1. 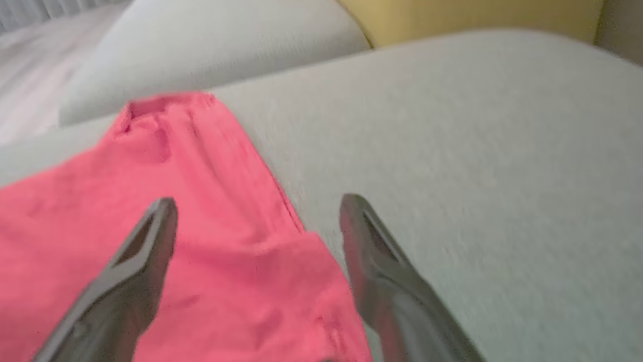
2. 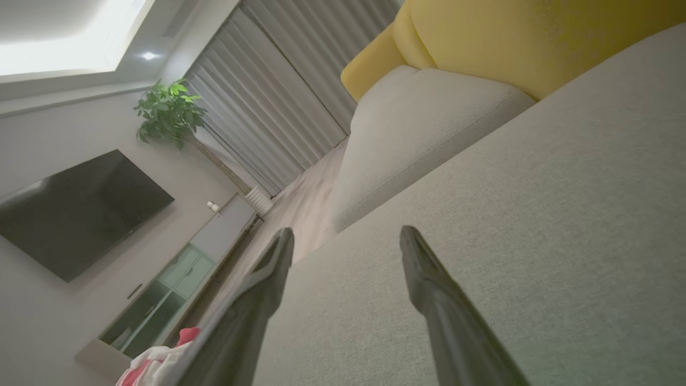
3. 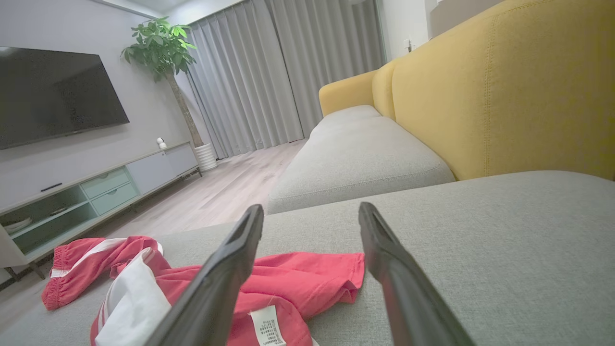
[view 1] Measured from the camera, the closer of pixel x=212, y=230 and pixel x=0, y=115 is pixel x=212, y=230.
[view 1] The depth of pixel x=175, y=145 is 0.316 metres.
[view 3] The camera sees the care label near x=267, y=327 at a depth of 0.199 metres.
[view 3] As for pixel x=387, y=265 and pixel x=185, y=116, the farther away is pixel x=185, y=116.
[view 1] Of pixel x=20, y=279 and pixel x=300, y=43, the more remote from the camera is pixel x=300, y=43.
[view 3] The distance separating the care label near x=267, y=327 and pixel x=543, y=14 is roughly 0.683 metres.
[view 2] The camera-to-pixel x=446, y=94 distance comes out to 0.752 metres.
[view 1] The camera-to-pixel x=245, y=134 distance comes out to 0.326 metres.
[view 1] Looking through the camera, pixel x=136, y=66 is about 0.649 metres away.
